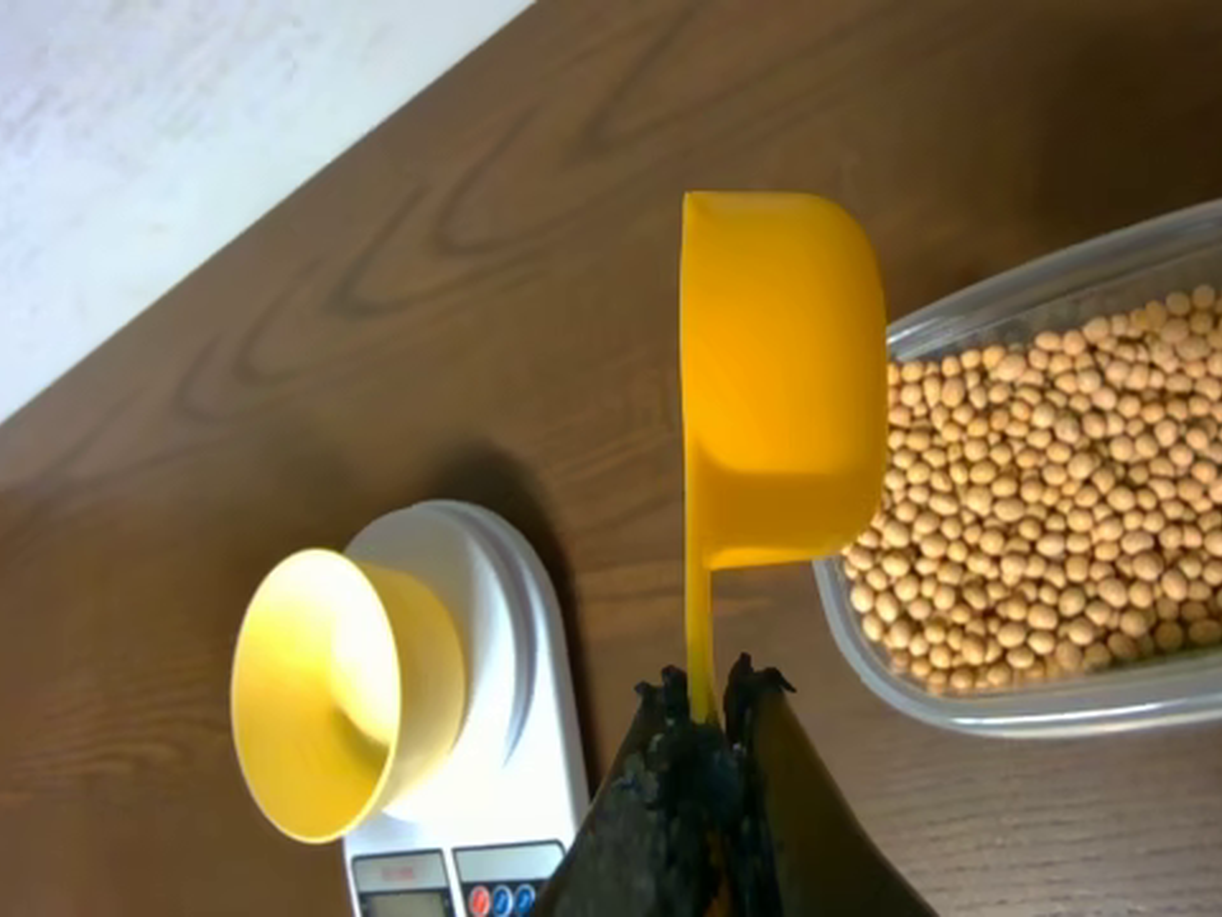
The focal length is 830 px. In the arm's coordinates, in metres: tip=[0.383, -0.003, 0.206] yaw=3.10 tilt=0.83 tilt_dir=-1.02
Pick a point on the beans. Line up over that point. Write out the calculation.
Beans: pixel (1131, 485)
Spot straight below the gripper: (981, 698)
Error right in the image ≈ 0.039 m
Error up in the image ≈ 0.056 m
Image right, in the arm's axes = (cos(yaw), sin(yaw)) = (cos(3.10), sin(3.10)) = (-0.999, 0.042)
Image up, in the arm's axes = (-sin(yaw), cos(yaw)) = (-0.042, -0.999)
Move = error right * image right + error up * image up = 0.039 * (-0.999, 0.042) + 0.056 * (-0.042, -0.999) = (-0.041, -0.054) m
Target = tip + move = (0.383, -0.003) + (-0.041, -0.054) = (0.342, -0.057) m
Distance to move = sqrt((-0.041)^2 + (-0.054)^2) = 0.068 m
Lined up to begin with (within 0.02 m)? 0.068 >= 0.02, so no
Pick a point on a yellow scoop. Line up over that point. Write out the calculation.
Yellow scoop: pixel (777, 383)
Spot straight below the gripper: (981, 698)
Error right in the image ≈ 0.011 m (measured parallel to the ground, though from here the point appears left of the landing spot)
Error up in the image ≈ 0.044 m
Image right, in the arm's axes = (cos(yaw), sin(yaw)) = (cos(3.10), sin(3.10)) = (-0.999, 0.042)
Image up, in the arm's axes = (-sin(yaw), cos(yaw)) = (-0.042, -0.999)
Move = error right * image right + error up * image up = 0.011 * (-0.999, 0.042) + 0.044 * (-0.042, -0.999) = (-0.013, -0.043) m
Target = tip + move = (0.383, -0.003) + (-0.013, -0.043) = (0.370, -0.046) m
Distance to move = sqrt((-0.013)^2 + (-0.043)^2) = 0.045 m
Lined up to begin with (within 0.02 m)? 0.045 >= 0.02, so no
